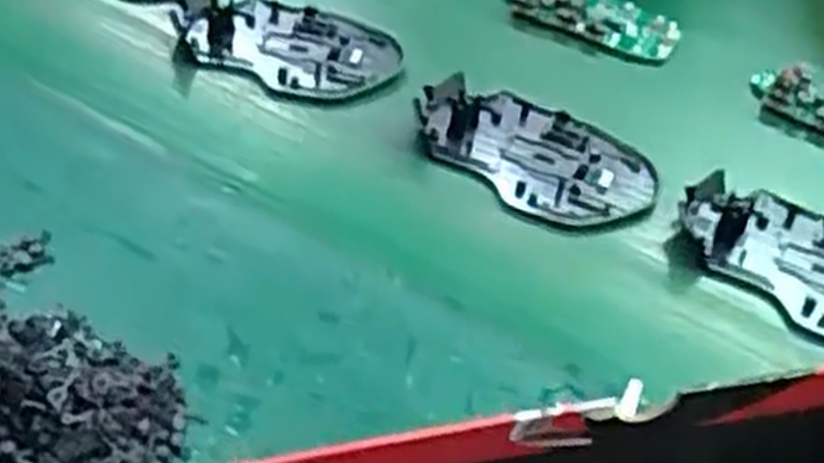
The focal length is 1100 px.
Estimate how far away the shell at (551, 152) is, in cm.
51.6
